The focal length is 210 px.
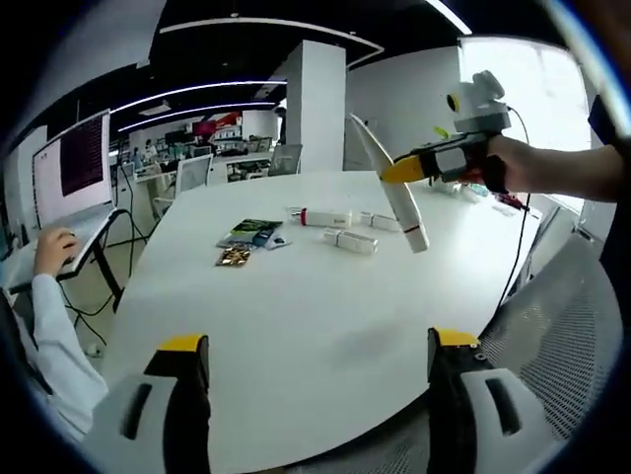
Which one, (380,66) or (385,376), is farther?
(380,66)

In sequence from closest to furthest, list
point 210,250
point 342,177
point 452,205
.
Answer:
point 210,250 → point 452,205 → point 342,177

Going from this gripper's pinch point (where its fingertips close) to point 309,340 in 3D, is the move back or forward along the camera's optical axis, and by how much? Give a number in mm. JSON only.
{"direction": "forward", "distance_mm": 112}

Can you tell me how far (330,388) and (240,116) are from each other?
6457 mm

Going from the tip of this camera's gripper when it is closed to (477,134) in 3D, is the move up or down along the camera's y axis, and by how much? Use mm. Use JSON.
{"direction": "up", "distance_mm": 161}

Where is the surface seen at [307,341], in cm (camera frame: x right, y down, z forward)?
(-1.6, 12.9, 23.6)

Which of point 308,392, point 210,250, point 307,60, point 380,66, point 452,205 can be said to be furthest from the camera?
point 380,66

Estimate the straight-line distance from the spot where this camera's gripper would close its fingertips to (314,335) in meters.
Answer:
0.141

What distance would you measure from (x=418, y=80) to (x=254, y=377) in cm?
342.8

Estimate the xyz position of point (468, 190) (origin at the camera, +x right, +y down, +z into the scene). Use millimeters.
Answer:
(818, -257, 905)

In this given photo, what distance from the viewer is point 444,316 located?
25.9 centimetres

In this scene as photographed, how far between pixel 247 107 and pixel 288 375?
6.470 metres

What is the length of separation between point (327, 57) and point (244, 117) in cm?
367.9

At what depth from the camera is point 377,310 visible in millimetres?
281

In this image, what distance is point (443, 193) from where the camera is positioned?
95.7 cm

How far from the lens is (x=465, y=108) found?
15.0 centimetres

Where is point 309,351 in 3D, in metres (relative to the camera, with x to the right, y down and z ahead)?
(-0.013, 0.136, 0.222)

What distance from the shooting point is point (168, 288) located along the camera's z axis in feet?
0.969

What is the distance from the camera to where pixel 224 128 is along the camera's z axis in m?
4.860

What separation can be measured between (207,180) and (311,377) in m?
2.037

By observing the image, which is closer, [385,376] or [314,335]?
[385,376]

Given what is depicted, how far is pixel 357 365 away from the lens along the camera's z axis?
7.98 inches

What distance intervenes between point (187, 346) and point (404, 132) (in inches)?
130.80

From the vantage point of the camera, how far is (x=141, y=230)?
188.4cm

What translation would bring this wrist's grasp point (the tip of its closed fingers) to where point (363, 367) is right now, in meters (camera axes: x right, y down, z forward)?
(0.052, 0.099, 0.076)

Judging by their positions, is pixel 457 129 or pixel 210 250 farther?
pixel 210 250

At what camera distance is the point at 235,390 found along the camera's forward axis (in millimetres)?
165
